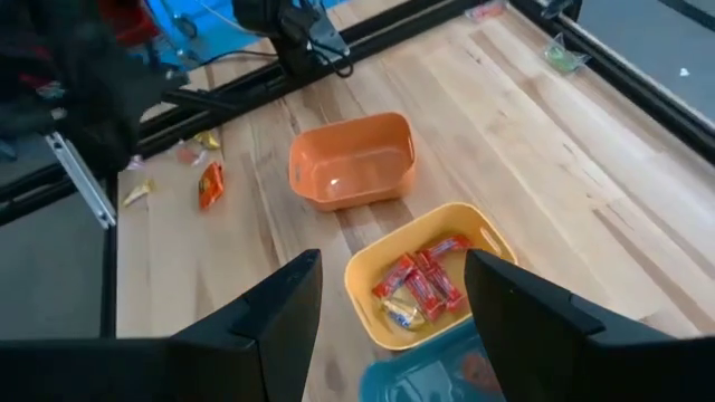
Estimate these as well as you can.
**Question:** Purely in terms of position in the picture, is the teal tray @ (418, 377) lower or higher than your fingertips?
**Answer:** The teal tray @ (418, 377) is lower in the picture.

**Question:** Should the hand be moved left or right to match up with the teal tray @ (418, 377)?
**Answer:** Pretty sure it's right.

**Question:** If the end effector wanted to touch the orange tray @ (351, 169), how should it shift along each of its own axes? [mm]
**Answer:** It's 29 millimetres left, 80 millimetres down and 397 millimetres forward.

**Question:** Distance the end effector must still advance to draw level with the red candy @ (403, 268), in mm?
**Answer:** 254 millimetres forward.

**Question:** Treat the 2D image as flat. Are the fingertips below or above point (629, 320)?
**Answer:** The fingertips appear above point (629, 320) in the 2D image.

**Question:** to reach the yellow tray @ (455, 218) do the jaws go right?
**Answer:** Yes

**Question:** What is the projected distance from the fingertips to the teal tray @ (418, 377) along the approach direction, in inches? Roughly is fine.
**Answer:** Around 7 inches forward.

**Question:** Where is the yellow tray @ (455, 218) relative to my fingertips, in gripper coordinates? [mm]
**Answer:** The TCP reaches the yellow tray @ (455, 218) after a tool-frame translation of 88 millimetres right, 99 millimetres down and 267 millimetres forward.

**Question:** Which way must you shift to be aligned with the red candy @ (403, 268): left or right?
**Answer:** Hmm, right.

